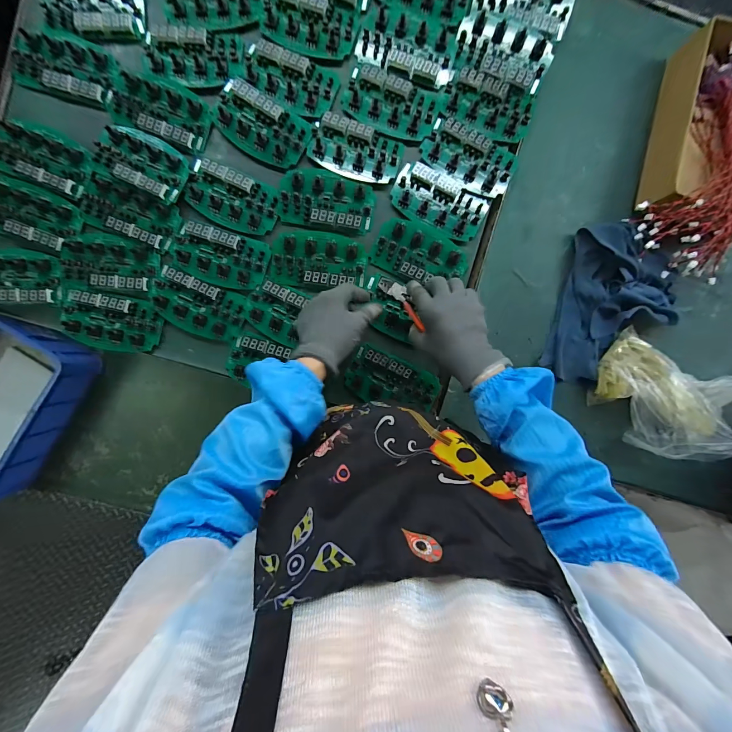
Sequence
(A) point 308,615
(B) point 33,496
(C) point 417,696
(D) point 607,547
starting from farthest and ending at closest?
(B) point 33,496
(D) point 607,547
(A) point 308,615
(C) point 417,696

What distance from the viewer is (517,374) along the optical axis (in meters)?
0.380

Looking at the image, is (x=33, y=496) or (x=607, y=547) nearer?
(x=607, y=547)

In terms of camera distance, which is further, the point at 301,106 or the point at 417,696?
the point at 301,106

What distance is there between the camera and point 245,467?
1.060ft

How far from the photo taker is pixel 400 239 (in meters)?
0.519

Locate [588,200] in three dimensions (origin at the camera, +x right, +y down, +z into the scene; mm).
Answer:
(355, -265, 536)

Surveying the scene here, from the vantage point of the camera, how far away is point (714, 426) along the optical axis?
476 millimetres

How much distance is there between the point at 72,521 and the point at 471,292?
174.1 centimetres

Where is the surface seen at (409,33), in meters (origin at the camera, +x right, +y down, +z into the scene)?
(0.064, -0.494, 0.499)

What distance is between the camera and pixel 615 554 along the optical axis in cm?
29.1

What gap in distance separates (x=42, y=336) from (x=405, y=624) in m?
1.412

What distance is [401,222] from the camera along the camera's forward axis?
51.6 cm

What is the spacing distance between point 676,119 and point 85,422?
1777mm

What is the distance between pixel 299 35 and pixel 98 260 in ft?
1.491

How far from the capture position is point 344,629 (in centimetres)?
16.4

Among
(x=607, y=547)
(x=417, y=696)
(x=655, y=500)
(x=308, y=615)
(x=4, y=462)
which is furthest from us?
(x=4, y=462)

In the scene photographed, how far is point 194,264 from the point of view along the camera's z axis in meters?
0.519

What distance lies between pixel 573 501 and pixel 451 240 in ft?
1.272

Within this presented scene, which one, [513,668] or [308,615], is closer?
[513,668]

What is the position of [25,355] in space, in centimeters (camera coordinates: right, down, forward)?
(-134.0, -4.3, 132.2)

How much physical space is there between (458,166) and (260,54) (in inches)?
13.37

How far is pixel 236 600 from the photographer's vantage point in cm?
20.8
